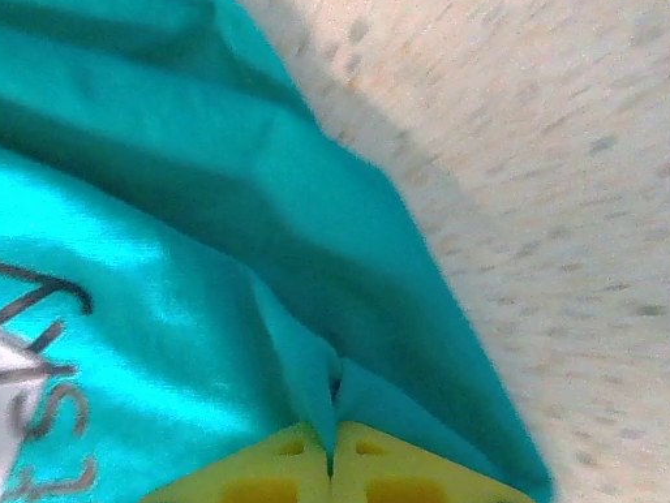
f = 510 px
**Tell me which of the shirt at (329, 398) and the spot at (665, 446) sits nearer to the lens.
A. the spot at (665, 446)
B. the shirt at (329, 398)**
B

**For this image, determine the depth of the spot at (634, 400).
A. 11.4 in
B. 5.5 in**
B

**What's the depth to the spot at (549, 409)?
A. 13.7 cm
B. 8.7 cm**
A

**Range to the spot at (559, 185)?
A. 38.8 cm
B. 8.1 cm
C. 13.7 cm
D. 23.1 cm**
C

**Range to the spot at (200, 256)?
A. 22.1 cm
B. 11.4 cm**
B

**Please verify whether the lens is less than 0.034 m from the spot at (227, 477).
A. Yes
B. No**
B

